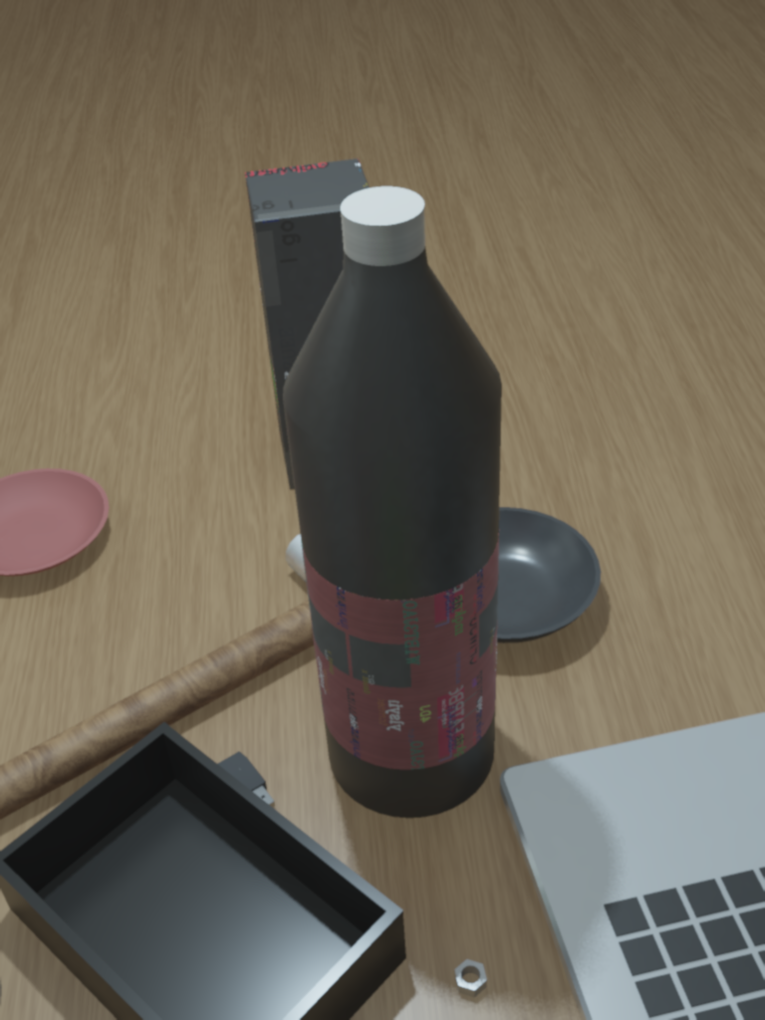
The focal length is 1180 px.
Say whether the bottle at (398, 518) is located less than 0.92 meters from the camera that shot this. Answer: Yes.
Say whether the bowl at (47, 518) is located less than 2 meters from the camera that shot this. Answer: Yes.
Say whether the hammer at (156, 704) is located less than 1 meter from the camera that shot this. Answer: Yes.
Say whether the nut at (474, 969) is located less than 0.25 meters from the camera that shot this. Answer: No.
